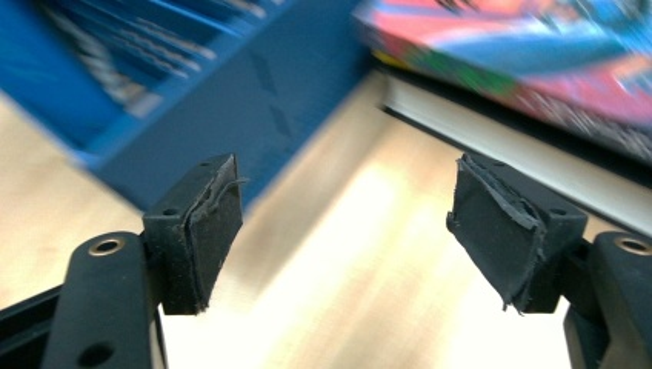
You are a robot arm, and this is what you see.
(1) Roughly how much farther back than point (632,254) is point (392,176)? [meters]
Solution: 0.140 m
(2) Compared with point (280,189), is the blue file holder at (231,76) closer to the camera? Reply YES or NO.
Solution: YES
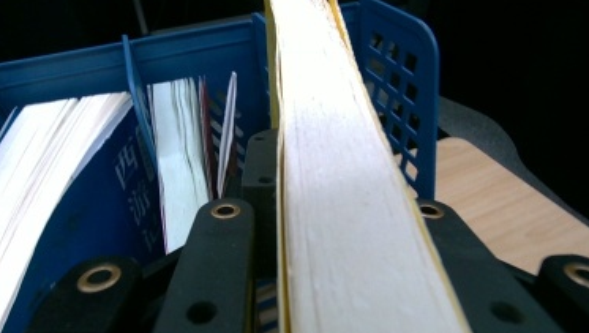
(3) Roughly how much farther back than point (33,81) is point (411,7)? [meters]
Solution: 1.111 m
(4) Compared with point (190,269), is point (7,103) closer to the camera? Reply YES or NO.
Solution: NO
